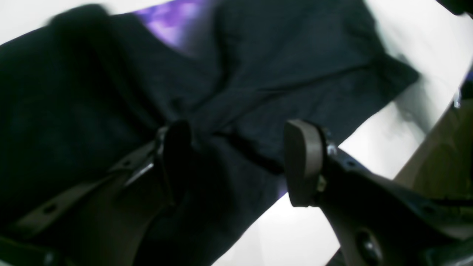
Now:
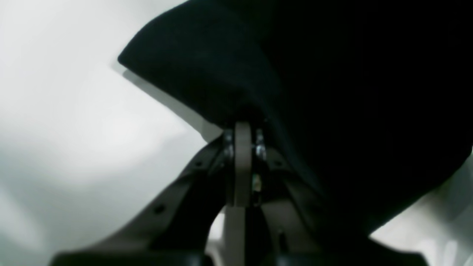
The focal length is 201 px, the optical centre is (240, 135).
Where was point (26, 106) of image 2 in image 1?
out of view
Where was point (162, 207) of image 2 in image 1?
on the gripper
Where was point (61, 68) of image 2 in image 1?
out of view
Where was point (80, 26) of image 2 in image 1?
out of view
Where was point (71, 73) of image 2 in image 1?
out of view
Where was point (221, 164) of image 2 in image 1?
on the gripper
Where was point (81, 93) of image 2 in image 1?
out of view
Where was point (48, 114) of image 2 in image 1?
out of view
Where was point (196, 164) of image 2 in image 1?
on the gripper
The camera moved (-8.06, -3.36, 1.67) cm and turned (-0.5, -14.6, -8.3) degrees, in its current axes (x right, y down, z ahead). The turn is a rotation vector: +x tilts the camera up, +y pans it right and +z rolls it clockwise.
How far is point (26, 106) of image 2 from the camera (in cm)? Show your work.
In image 1: out of view, so can't triangulate
Estimated depth ≈ 11.6 cm
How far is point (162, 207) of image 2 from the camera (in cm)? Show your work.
In image 1: it moves with the camera, so can't triangulate
Estimated depth ≈ 6.3 cm
